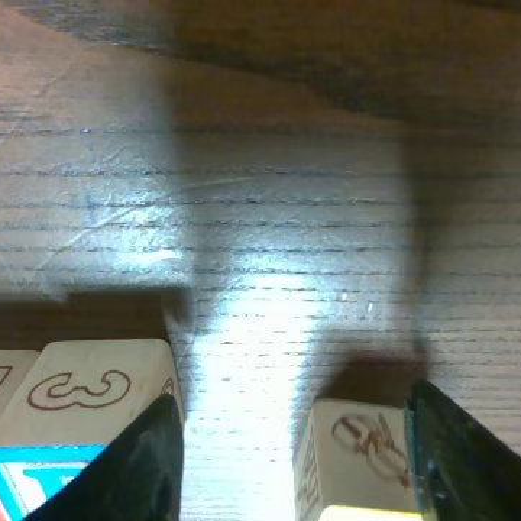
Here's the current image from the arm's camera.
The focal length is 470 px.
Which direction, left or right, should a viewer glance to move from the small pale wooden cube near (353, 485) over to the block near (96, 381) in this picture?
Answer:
left
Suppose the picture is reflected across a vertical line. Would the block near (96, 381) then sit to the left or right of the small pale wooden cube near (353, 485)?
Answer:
right
